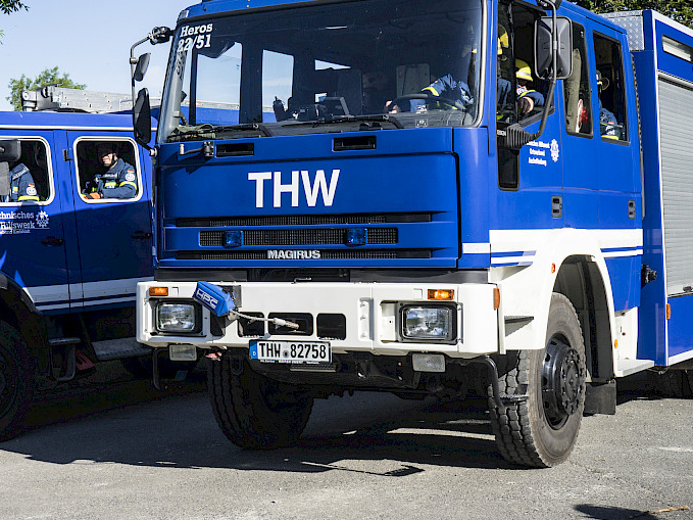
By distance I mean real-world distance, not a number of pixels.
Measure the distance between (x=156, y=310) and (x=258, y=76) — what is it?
5.27 feet

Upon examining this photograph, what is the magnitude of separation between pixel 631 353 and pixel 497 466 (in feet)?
5.64

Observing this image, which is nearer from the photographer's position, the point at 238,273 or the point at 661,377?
the point at 238,273

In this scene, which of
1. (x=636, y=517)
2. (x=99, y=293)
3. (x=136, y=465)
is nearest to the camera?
(x=636, y=517)

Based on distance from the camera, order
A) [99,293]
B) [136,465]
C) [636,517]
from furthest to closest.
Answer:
[99,293], [136,465], [636,517]

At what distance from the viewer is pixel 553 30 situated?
6331 millimetres

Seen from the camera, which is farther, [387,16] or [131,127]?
[131,127]

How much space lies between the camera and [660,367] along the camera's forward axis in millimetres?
8650

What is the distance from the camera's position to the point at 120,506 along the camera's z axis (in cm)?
620

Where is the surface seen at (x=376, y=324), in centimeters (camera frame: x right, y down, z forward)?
(16, 36, 627)

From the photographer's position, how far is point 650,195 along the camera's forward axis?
28.0 ft

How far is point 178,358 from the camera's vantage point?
22.6 ft

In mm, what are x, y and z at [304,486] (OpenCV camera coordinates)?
(-257, 1370, 6737)

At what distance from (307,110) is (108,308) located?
151 inches

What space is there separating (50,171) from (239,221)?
10.8 ft

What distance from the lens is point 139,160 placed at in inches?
403

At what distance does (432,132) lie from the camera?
6.16 m

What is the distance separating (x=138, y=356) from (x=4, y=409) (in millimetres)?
1727

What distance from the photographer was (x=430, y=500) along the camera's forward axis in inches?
251

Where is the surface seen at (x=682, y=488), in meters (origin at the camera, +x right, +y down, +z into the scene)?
(1.96, 1.34, 6.74)

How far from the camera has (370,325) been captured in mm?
6305

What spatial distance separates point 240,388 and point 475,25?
296 centimetres

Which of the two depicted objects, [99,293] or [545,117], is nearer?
[545,117]
